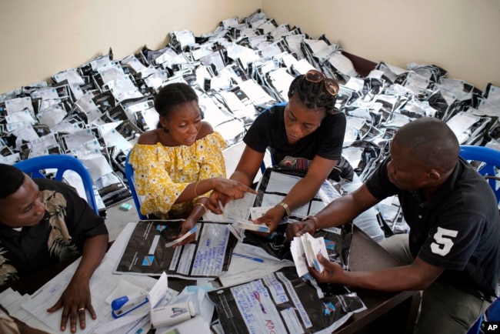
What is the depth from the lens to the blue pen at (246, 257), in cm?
132.1
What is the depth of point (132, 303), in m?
1.143
